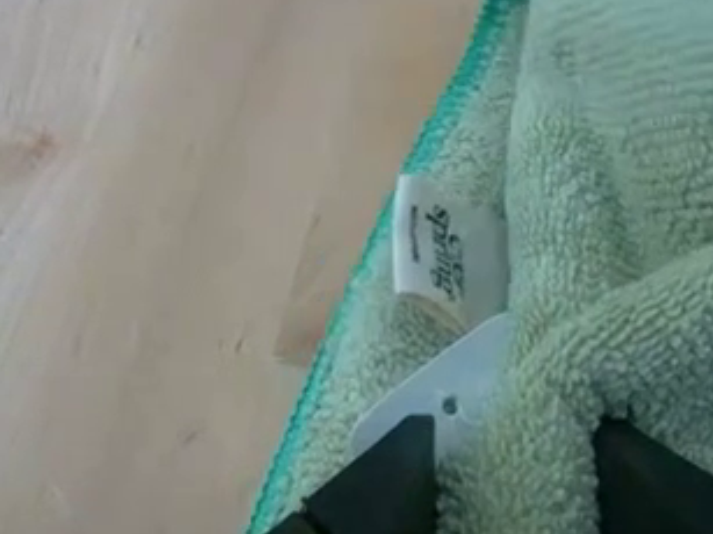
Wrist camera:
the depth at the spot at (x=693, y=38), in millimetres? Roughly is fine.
116 millimeters
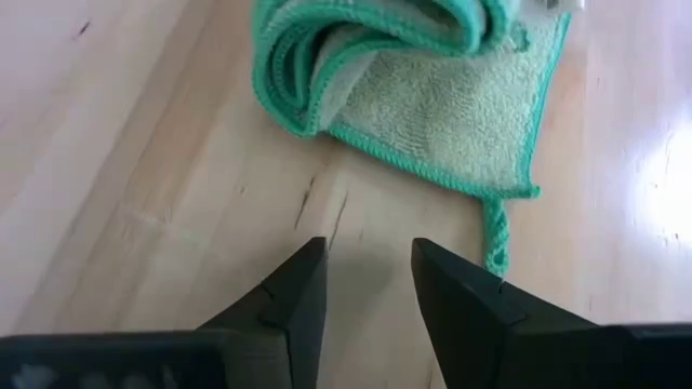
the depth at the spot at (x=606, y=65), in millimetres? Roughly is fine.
153 millimeters
